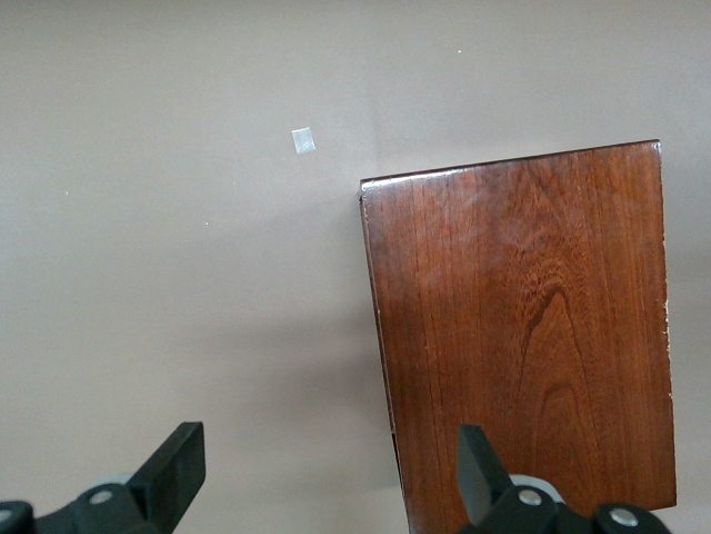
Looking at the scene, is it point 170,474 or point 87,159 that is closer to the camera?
point 170,474

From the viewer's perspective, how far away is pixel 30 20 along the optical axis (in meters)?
0.528

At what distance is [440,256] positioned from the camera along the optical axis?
1.204ft

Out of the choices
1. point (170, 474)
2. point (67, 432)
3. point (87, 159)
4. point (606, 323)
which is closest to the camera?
point (170, 474)

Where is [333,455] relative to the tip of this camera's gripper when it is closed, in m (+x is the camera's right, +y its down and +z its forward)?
(-0.025, 0.198, 0.445)

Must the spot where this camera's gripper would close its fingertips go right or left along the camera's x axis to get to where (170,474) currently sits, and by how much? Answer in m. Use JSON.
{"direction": "left", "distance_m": 0.045}

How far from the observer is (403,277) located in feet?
1.208

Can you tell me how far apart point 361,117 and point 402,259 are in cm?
26.8

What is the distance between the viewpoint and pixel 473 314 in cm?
37.4

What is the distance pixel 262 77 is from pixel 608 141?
1.510ft

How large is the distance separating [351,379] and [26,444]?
0.461m

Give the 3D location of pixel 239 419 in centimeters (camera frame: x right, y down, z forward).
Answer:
(-16.7, 20.7, 59.9)

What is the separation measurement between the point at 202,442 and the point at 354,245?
0.432m

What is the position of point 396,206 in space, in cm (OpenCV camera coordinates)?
(3.1, -5.5, 36.1)

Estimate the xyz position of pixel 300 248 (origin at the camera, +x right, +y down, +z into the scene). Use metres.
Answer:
(-0.077, -0.031, 0.572)

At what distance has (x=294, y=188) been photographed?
562 mm

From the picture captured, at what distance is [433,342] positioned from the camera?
0.376 meters

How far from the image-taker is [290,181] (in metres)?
0.561

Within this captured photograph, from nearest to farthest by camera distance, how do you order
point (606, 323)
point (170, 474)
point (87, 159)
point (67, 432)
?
point (170, 474) < point (606, 323) < point (87, 159) < point (67, 432)

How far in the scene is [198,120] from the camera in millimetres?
548

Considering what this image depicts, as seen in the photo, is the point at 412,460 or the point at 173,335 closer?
the point at 412,460

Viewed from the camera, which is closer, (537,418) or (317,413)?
(537,418)

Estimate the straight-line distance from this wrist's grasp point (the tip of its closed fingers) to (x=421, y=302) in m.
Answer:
0.220

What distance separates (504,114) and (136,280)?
534 mm

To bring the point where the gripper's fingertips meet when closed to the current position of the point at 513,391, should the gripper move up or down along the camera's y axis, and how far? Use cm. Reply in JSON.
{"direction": "down", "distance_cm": 4.5}

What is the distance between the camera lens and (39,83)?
537 millimetres

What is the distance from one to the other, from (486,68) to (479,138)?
88 millimetres
